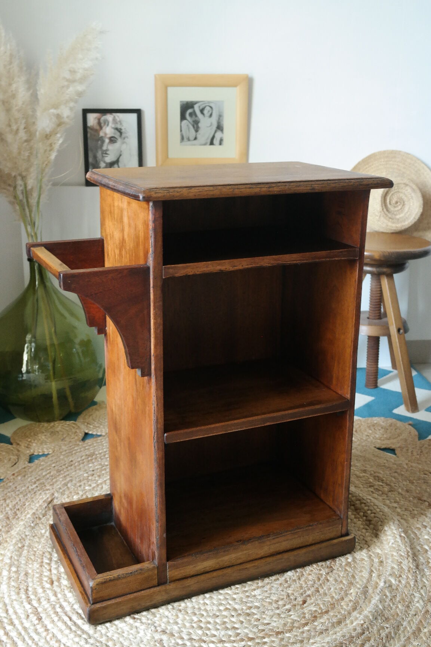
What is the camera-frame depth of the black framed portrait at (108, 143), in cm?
237.0
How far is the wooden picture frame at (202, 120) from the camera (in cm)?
236.4
